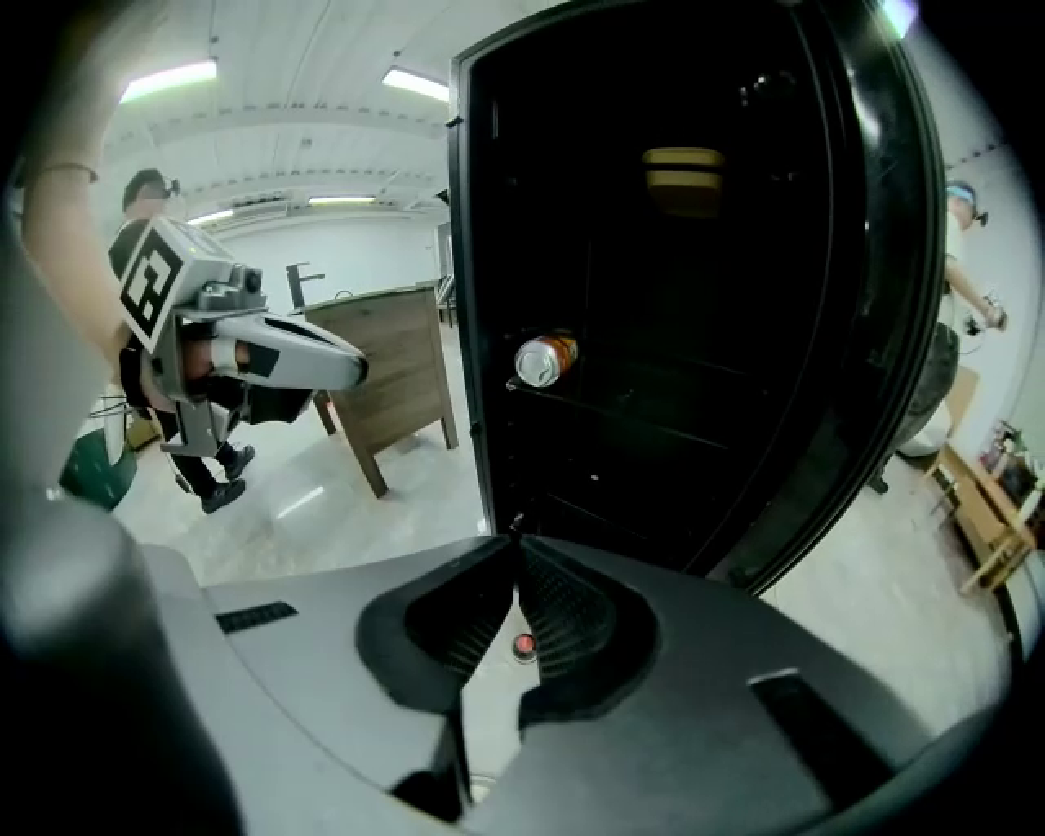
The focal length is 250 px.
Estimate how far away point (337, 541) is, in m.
0.73
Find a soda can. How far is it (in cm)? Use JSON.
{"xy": [542, 360], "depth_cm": 29.6}
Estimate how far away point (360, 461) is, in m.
0.83
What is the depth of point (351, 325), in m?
0.67
